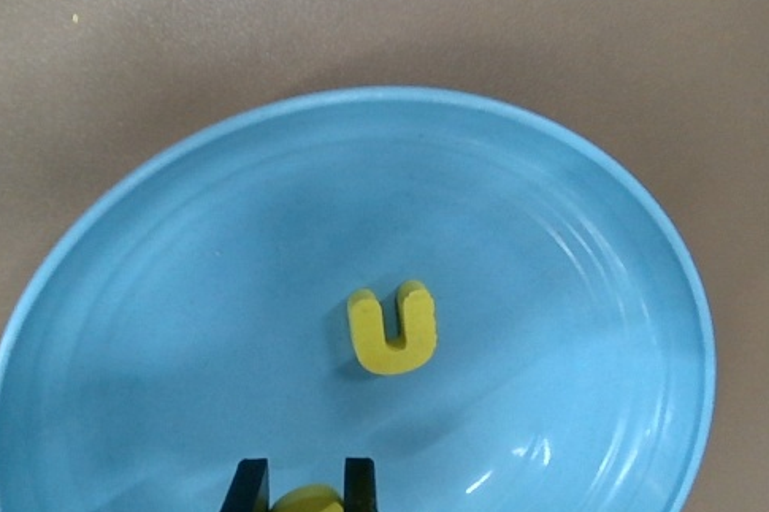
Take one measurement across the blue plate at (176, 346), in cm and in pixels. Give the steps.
Actual size: about 18.1 cm
Edges: (11, 318), (714, 356)
Size in the image = sqrt((714 - 11)^2 + (356 - 318)^2) = 704 px
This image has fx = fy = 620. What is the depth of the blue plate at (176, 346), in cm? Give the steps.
Distance from the camera = focal length * actual size / size in the image = 620 * 18.1 / 704 = 15.9 cm
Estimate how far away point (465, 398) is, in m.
0.182
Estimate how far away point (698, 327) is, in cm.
16.8
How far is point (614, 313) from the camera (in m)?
0.175
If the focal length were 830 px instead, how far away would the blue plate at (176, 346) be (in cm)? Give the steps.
Distance from the camera = focal length * actual size / size in the image = 830 * 18.1 / 704 = 21.3 cm
